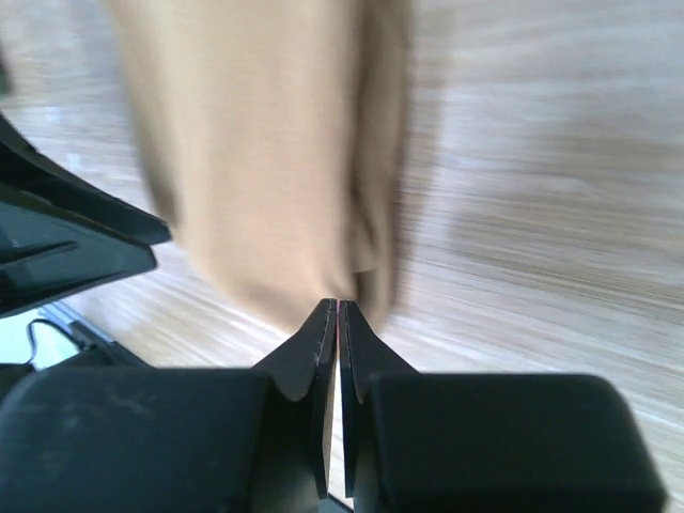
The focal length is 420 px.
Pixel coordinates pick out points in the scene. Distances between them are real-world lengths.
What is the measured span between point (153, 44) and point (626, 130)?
225mm

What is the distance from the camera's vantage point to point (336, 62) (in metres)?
0.153

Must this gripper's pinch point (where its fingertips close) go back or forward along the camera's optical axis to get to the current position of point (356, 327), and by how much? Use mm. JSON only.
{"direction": "back", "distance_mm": 40}

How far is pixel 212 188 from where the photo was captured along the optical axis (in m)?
0.221

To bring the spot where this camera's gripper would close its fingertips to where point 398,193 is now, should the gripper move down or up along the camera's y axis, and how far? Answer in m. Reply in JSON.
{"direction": "up", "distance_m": 0.043}

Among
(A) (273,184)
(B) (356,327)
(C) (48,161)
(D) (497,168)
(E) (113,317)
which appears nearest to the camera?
(B) (356,327)

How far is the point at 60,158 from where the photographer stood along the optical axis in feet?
1.316

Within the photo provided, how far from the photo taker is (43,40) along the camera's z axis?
0.326 m

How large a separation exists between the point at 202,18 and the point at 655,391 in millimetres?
232

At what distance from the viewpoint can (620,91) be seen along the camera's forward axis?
111 millimetres

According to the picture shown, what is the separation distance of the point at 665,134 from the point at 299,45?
124mm

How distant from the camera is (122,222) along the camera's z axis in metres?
0.231

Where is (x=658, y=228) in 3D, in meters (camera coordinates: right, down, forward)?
(0.089, -0.008, 0.117)

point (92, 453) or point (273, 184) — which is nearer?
point (92, 453)

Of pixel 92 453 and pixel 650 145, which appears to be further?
pixel 650 145

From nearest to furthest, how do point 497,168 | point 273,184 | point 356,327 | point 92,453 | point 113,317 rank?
point 92,453 < point 356,327 < point 497,168 < point 273,184 < point 113,317

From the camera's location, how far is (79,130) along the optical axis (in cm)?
34.7

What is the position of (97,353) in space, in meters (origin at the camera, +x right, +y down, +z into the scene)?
(-0.309, 0.122, 0.521)

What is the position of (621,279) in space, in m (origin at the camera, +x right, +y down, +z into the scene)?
(0.086, 0.007, 0.128)

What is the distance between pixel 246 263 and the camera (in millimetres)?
224

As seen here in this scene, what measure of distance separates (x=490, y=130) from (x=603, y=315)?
0.071 metres

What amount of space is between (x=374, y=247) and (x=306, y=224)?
0.034 m

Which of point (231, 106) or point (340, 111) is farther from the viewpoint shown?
point (231, 106)

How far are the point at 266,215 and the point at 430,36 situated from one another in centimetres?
10.9

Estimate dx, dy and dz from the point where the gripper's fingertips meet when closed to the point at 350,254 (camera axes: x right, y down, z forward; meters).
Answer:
(0.006, -0.018, 0.031)

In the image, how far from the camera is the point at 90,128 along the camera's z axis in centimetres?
33.2

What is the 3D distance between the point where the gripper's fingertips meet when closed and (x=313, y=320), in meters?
0.034
